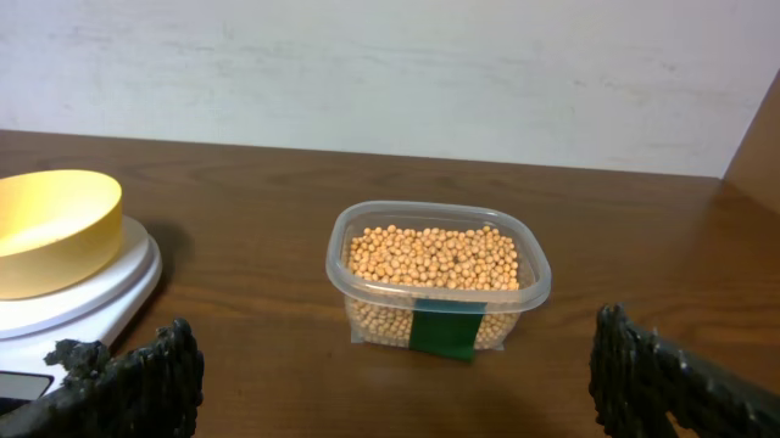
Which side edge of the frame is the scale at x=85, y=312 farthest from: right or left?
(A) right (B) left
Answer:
A
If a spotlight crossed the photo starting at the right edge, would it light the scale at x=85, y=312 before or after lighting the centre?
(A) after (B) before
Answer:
A
